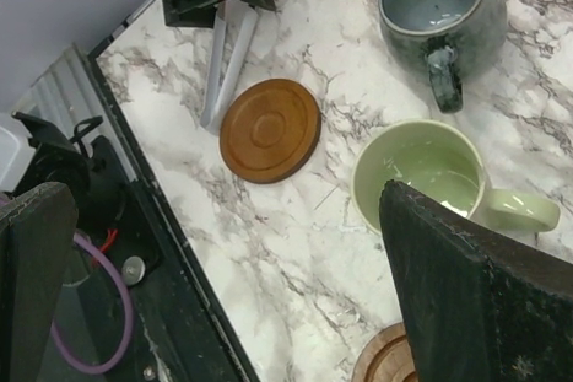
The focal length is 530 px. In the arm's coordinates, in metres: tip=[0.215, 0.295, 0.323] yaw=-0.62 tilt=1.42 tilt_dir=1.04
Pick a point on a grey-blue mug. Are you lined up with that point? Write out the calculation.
Grey-blue mug: at (441, 3)
Spot straight below the gripper: (449, 338)
Gap right in the image ≈ 0.053 m
Gap up in the image ≈ 0.236 m
Image right, in the arm's axes = (cos(yaw), sin(yaw)) = (cos(-0.62), sin(-0.62)) = (0.814, -0.581)
Image up, in the arm's axes = (-sin(yaw), cos(yaw)) = (0.581, 0.814)
Move = gap right * image right + gap up * image up = 0.053 * (0.814, -0.581) + 0.236 * (0.581, 0.814) = (0.180, 0.161) m
New position = tip + move = (0.215, 0.295) + (0.180, 0.161) = (0.395, 0.456) m
Length of the move = sqrt(0.180^2 + 0.161^2) = 0.241 m
Lined up (within 0.02 m)? 0.241 >= 0.02, so no
